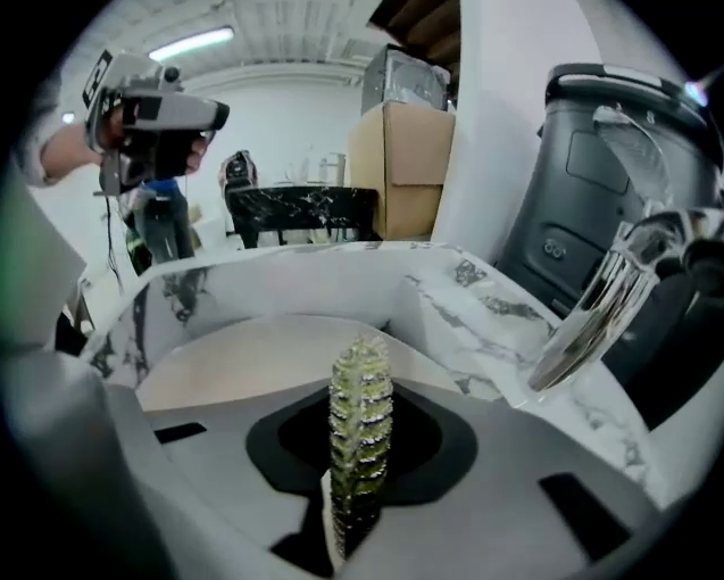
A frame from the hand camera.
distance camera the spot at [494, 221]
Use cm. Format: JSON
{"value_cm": 58.0}
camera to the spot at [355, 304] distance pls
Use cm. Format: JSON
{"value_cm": 23.8}
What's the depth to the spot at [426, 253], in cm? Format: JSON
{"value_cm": 23.4}
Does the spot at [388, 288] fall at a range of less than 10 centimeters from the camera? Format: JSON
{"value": false}
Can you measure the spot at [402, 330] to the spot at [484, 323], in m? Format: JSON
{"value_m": 0.118}
